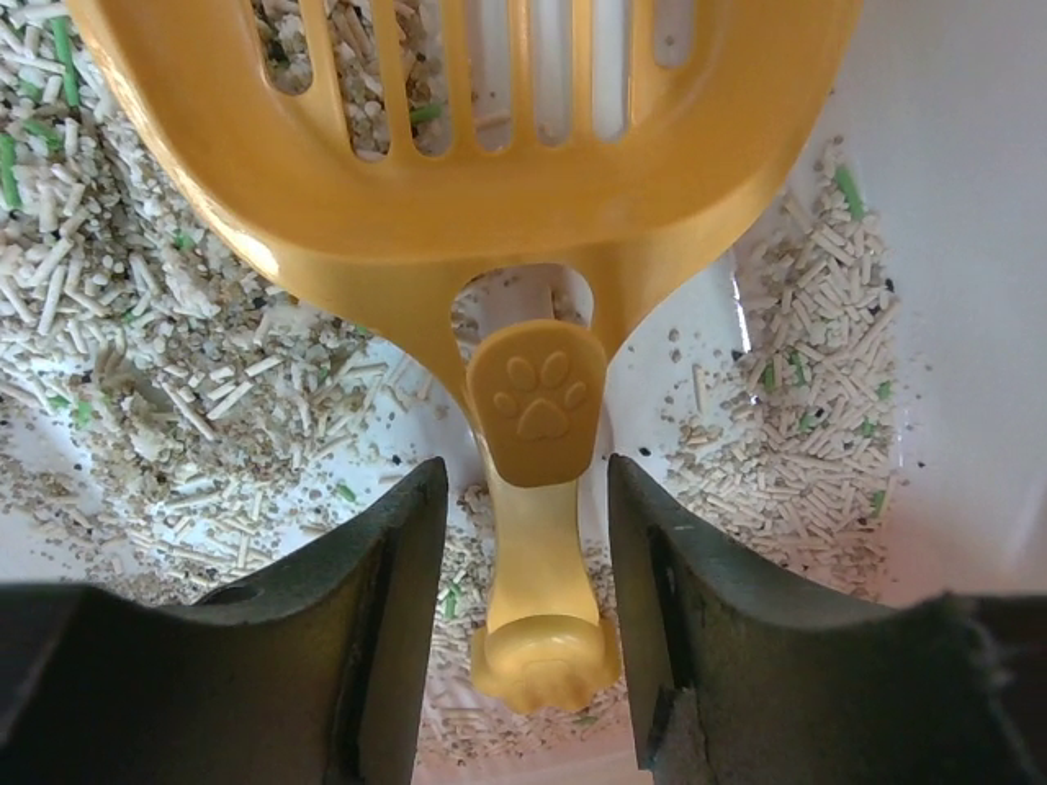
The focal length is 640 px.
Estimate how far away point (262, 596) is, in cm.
7.5
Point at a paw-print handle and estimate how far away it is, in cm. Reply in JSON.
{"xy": [535, 375], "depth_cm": 9.3}
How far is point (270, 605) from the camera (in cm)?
7.0
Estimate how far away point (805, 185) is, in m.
0.126
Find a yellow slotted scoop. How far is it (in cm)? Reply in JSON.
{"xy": [377, 241], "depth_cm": 9.9}
